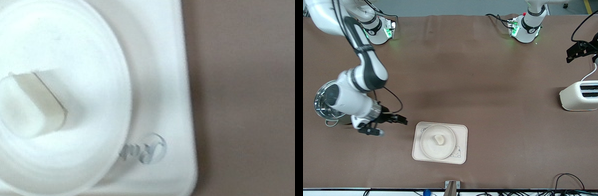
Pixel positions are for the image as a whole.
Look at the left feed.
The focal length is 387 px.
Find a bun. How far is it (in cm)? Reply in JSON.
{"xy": [32, 104], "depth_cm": 34.1}
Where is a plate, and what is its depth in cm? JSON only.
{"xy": [87, 37], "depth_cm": 35.1}
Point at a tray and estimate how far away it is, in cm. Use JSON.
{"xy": [163, 7], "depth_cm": 32.3}
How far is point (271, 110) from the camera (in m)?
0.306
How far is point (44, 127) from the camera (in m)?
0.349
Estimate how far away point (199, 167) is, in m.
0.332
